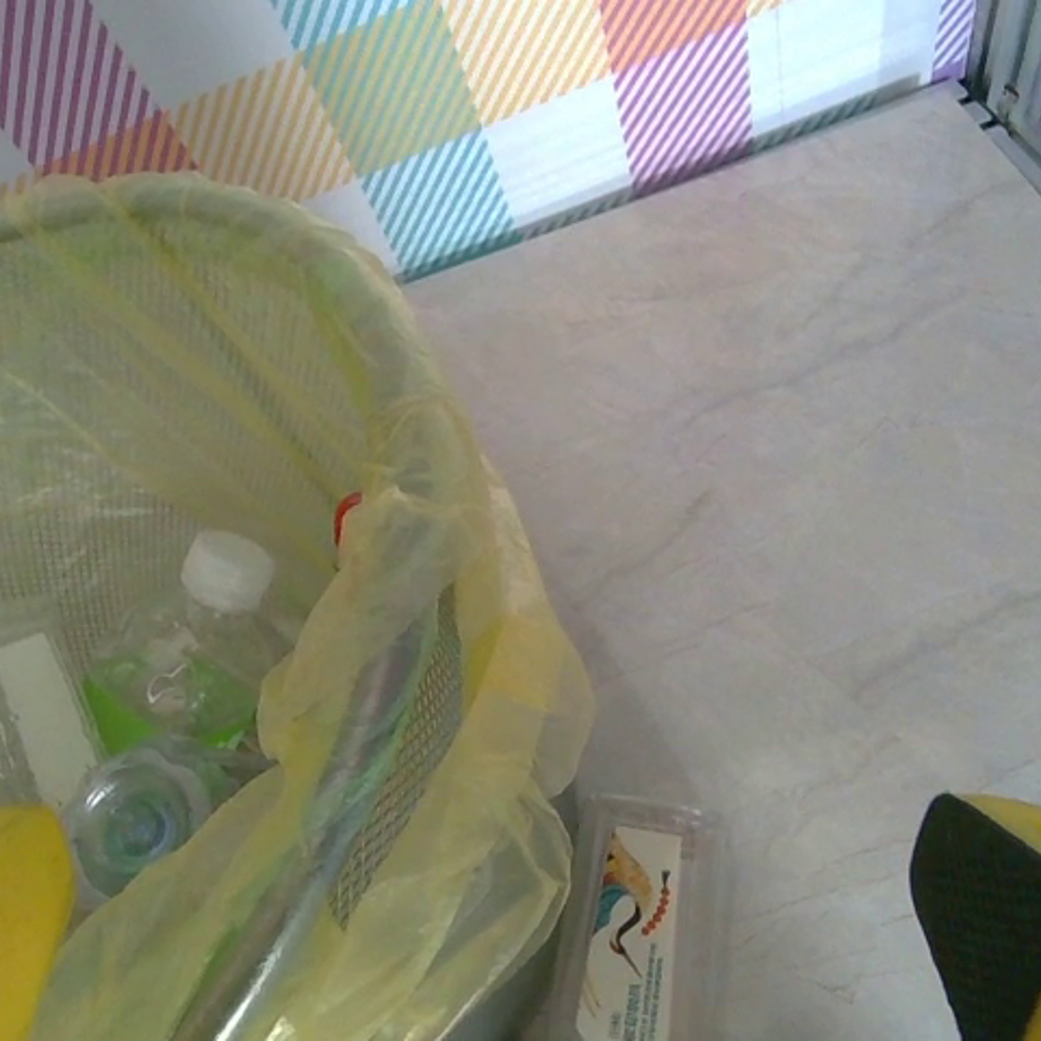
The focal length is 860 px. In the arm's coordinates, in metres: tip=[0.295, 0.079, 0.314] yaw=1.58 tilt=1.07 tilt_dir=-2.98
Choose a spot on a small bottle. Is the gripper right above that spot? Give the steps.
Small bottle: pixel (191, 656)
Going straight down, the gripper lands at: (691, 1010)
Offset right in the image: about -0.170 m
Offset up in the image: about 0.122 m
Image right, in the arm's axes = (cos(yaw), sin(yaw)) = (cos(1.58), sin(1.58)) = (-0.009, 1.000)
Image up, in the arm's axes = (-sin(yaw), cos(yaw)) = (-1.000, -0.009)
Move = offset right * image right + offset up * image up = -0.170 * (-0.009, 1.000) + 0.122 * (-1.000, -0.009) = (-0.120, -0.171) m
Goal = tip + move = (0.295, 0.079) + (-0.120, -0.171) = (0.175, -0.092) m
Length of the move = sqrt((-0.120)^2 + (-0.171)^2) = 0.209 m
Lined up (within 0.02 m)? 0.209 >= 0.02, so no
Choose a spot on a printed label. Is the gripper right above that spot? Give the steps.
Printed label: pixel (625, 998)
Going straight down, the gripper lands at: (691, 1010)
Offset right in the image: about -0.022 m
Offset up in the image: about 0.004 m
Image right, in the arm's axes = (cos(yaw), sin(yaw)) = (cos(1.58), sin(1.58)) = (-0.009, 1.000)
Image up, in the arm's axes = (-sin(yaw), cos(yaw)) = (-1.000, -0.009)
Move = offset right * image right + offset up * image up = -0.022 * (-0.009, 1.000) + 0.004 * (-1.000, -0.009) = (-0.004, -0.022) m
Goal = tip + move = (0.295, 0.079) + (-0.004, -0.022) = (0.291, 0.057) m
Length of the move = sqrt((-0.004)^2 + (-0.022)^2) = 0.022 m
Lined up (within 0.02 m)? 0.022 >= 0.02, so no
